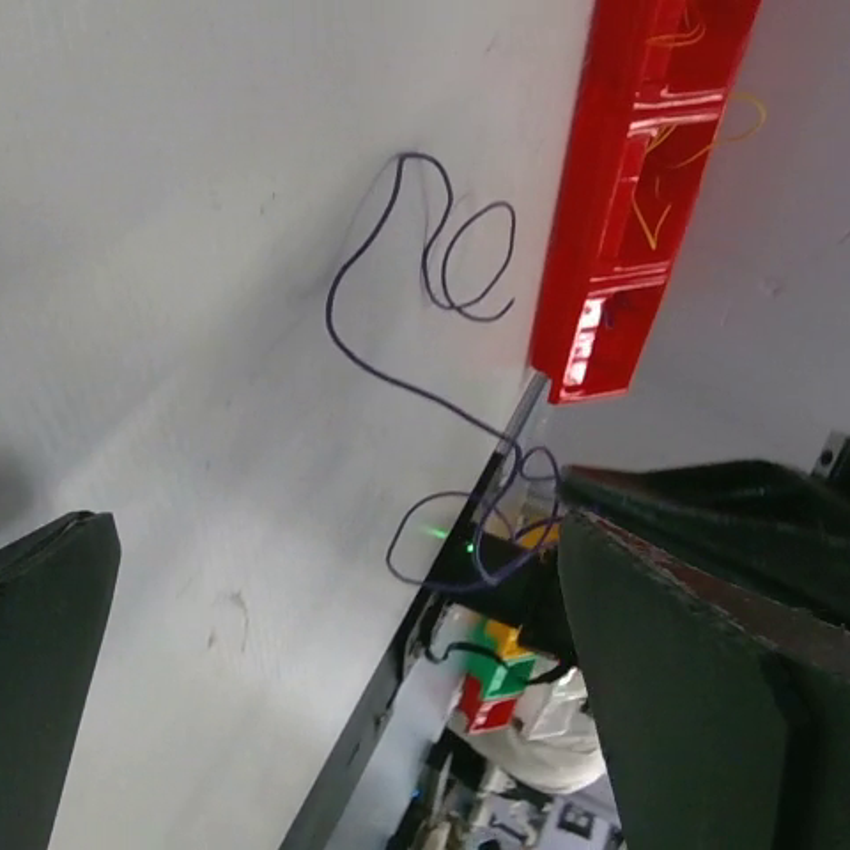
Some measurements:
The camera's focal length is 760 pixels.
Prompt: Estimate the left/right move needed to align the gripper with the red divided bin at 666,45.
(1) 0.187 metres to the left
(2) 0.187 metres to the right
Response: 2

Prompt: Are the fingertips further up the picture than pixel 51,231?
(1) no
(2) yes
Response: 1

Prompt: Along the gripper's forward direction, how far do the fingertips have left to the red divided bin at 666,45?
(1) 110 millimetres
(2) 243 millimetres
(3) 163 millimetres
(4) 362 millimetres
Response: 4

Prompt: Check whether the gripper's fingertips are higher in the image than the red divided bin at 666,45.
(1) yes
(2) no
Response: 2

